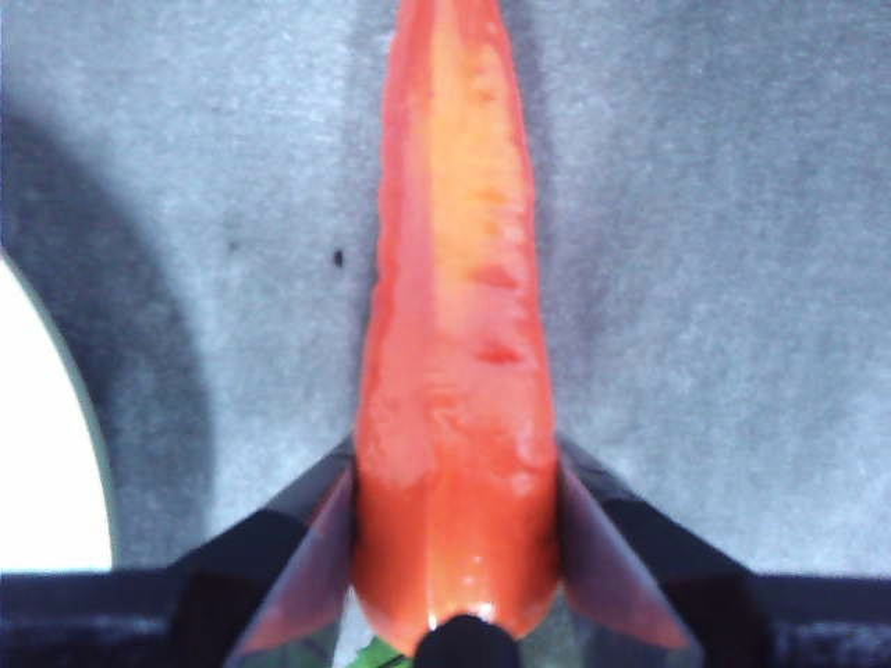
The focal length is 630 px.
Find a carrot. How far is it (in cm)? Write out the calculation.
Position in the image: (453, 362)
Edge pixels: (368, 328), (542, 328)
Span in pixels = 542 - 368 = 174 px
Actual span ≈ 3.2 cm
Distance = focal length * actual span / span in pixels = 630 * 3.2 / 174 = 11.6 cm
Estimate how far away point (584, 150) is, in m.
0.136
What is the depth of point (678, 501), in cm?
14.0
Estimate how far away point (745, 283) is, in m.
0.136
